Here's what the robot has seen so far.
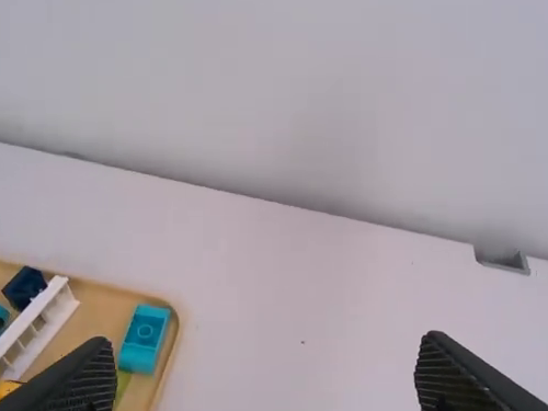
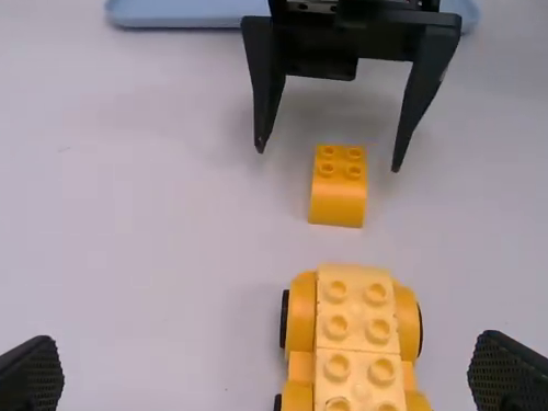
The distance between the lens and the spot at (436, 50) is 233 mm.
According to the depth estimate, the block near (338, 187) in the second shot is 245 mm from the camera.
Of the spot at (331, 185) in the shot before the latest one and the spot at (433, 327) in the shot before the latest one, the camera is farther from the spot at (331, 185) in the shot before the latest one.
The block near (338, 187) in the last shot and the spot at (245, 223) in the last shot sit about 58 mm from each other.
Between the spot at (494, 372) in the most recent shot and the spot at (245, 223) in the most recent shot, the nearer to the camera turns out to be the spot at (494, 372) in the most recent shot.
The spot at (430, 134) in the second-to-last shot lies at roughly 480 mm from the camera.
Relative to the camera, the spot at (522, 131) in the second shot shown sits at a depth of 318 mm.
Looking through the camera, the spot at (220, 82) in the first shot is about 480 mm away.
